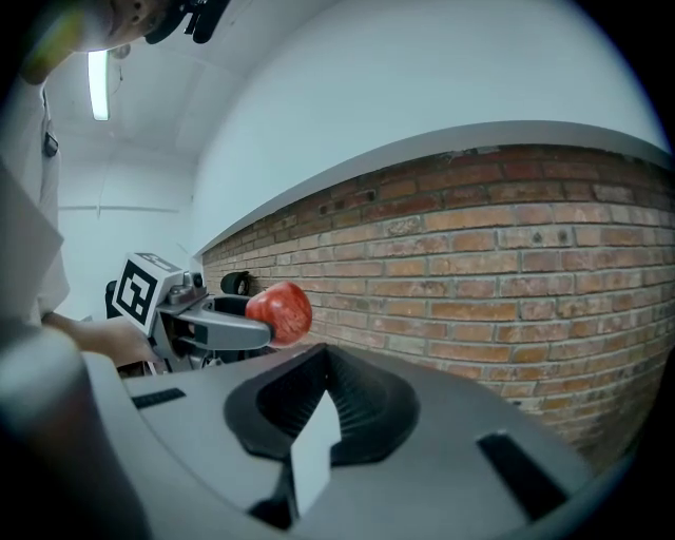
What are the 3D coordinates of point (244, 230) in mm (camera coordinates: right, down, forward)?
(-612, -260, 972)

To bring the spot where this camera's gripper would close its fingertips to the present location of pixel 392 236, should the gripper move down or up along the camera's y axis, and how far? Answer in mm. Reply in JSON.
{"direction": "up", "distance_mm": 146}

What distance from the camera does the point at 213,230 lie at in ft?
3.291

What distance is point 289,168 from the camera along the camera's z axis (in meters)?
0.472

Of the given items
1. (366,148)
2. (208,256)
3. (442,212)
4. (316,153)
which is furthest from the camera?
(208,256)

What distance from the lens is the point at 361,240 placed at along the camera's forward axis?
498 millimetres

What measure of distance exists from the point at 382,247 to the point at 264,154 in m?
0.624

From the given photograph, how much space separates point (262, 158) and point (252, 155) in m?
0.126

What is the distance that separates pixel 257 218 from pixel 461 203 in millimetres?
835

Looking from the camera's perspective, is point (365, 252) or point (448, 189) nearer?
point (448, 189)

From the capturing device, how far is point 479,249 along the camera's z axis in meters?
0.309

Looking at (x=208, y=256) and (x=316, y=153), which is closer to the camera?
(x=316, y=153)

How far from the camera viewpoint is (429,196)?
36.9 centimetres

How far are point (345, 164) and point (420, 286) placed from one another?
379 millimetres

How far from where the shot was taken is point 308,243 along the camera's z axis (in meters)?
0.631

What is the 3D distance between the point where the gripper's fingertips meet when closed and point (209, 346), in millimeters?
120

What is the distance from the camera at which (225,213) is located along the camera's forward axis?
0.837m

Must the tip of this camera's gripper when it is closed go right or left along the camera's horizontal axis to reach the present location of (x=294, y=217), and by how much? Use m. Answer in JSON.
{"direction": "left", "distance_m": 0.171}

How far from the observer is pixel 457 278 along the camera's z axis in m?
0.344

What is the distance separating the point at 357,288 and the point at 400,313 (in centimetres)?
15.7

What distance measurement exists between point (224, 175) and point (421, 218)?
4.006ft

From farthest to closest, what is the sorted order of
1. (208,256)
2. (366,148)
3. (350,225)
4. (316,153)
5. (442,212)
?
(208,256) → (350,225) → (316,153) → (442,212) → (366,148)

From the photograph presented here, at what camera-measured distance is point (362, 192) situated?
0.481m

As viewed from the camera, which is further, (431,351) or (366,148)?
(431,351)

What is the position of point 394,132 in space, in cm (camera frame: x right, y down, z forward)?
(13.1, -30.2, 27.6)

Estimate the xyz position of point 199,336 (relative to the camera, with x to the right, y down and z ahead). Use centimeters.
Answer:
(-13.2, 6.6, 12.1)

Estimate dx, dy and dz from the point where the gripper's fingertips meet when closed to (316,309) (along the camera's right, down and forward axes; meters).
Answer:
(-0.067, 0.108, 0.514)
